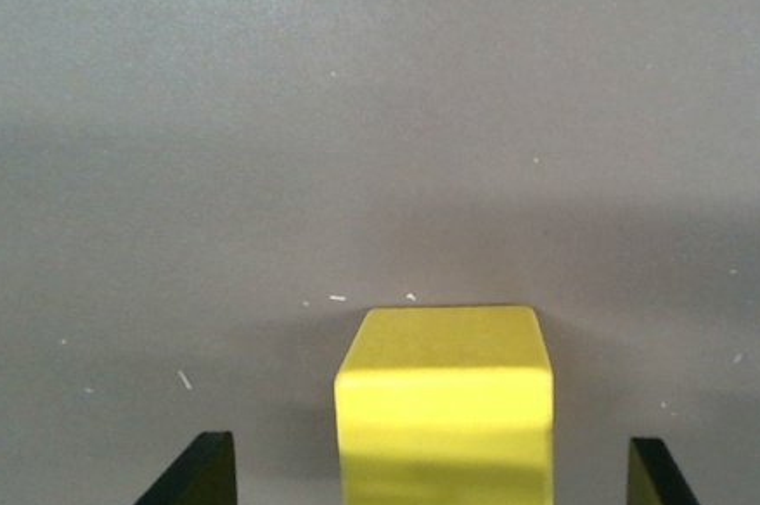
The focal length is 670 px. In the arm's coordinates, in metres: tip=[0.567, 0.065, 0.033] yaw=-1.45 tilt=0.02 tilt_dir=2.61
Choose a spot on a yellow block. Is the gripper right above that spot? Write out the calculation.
Yellow block: pixel (445, 434)
Going straight down, the gripper lands at: (438, 453)
Error right in the picture ≈ 0.003 m
Error up in the picture ≈ 0.009 m
Picture right, in the arm's axes = (cos(yaw), sin(yaw)) = (cos(-1.45), sin(-1.45)) = (0.121, -0.993)
Picture up, in the arm's axes = (-sin(yaw), cos(yaw)) = (0.993, 0.121)
Move = error right · picture right + error up · picture up = 0.003 · (0.121, -0.993) + 0.009 · (0.993, 0.121) = (0.009, -0.002) m
New position = tip + move = (0.567, 0.065) + (0.009, -0.002) = (0.576, 0.063) m
Length of the move = √(0.009² + (-0.002)²) = 0.009 m
Lined up (within 0.02 m)? 0.009 < 0.02, so yes
